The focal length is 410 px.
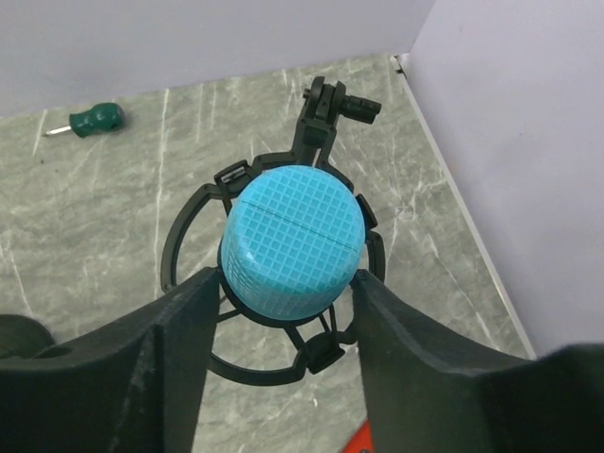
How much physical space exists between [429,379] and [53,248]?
48.5cm

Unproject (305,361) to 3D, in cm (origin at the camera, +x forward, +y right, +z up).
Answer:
(17.2, 0.1, -5.7)

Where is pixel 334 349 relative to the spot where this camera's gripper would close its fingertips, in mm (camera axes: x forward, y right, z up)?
(25, 21, -34)

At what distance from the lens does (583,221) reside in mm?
420

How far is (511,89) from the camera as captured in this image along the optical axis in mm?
464

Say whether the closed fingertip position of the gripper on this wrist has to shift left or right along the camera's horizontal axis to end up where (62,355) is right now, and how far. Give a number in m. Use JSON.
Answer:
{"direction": "left", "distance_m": 0.036}

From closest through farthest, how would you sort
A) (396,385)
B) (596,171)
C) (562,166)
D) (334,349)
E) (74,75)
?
1. (396,385)
2. (334,349)
3. (596,171)
4. (562,166)
5. (74,75)

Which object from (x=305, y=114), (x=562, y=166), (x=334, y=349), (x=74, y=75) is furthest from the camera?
(x=74, y=75)

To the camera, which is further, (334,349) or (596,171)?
(596,171)

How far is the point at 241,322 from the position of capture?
17.72 inches

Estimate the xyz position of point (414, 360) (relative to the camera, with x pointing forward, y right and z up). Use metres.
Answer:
(0.069, 0.019, -0.023)

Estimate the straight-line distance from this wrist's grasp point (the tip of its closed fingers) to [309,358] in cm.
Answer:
4.5

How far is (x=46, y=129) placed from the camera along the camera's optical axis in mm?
492

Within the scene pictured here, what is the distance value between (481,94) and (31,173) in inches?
21.66

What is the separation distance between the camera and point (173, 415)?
98 millimetres

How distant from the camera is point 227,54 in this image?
20.36 inches

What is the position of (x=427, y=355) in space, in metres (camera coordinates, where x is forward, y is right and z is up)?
(0.071, 0.022, -0.022)

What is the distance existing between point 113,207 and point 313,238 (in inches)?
16.80

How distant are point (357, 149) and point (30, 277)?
413mm

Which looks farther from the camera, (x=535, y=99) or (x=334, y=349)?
(x=535, y=99)

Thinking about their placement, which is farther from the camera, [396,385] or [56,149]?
[56,149]

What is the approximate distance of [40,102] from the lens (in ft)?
1.608

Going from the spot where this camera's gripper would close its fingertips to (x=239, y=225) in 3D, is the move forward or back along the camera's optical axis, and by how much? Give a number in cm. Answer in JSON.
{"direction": "back", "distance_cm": 4.1}

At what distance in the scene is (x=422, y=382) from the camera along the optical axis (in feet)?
0.210

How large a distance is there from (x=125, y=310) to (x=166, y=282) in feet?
1.000

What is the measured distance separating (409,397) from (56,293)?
0.458 m

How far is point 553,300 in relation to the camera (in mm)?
488
